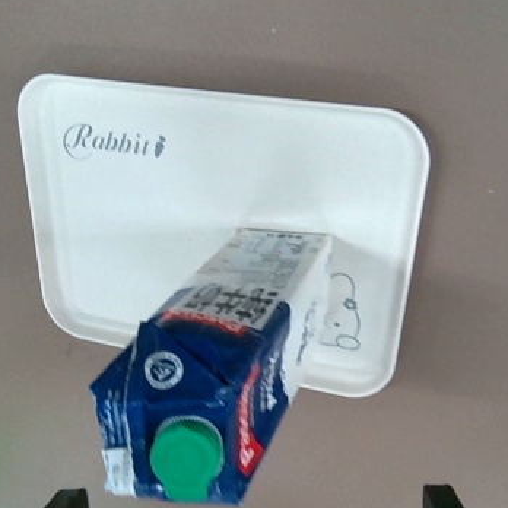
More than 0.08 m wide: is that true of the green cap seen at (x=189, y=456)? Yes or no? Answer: no
